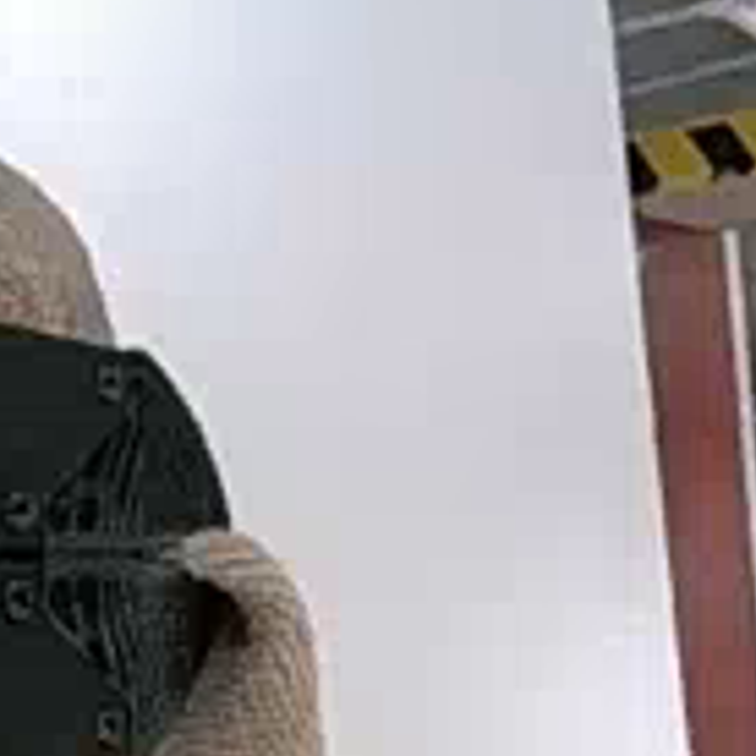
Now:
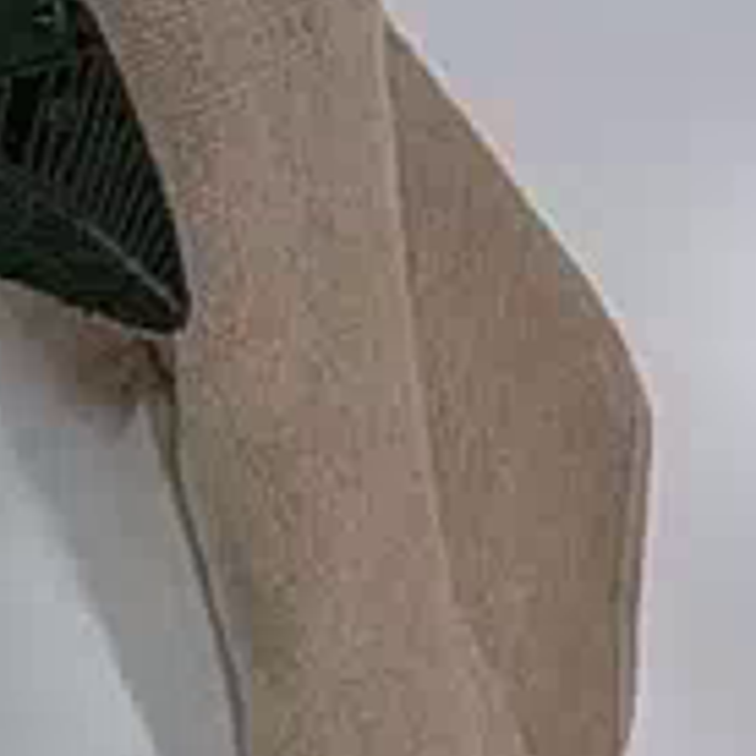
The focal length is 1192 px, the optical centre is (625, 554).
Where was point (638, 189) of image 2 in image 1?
out of view
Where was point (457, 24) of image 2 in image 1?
[392, 720]
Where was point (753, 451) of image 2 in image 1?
out of view
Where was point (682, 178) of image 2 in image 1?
out of view
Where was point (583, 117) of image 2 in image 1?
out of view
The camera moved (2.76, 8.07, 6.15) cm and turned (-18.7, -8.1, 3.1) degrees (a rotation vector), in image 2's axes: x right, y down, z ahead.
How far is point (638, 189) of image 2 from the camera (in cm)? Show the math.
In image 1: out of view, so can't triangulate
Depth by eye ~ 43.3 cm
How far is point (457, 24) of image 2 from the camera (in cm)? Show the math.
In image 1: (392, 720)
Lens distortion: small
Corrected for the turn = (392, 720) rotated by (18.7, 8.1, -3.1) degrees = (562, 335)
Shift in y = 335 - 24 = 311 px
Pixels from centre = 335 - 554 = -219 px
Depth = (focal length * move down - pixels from centre * move ahead) / shift = (1192 * 8.07 - (-219) * 6.15) / 311 = (9619.44 - (-1346.85)) / 311 = 10966.29 / 311 = 35.3 cm
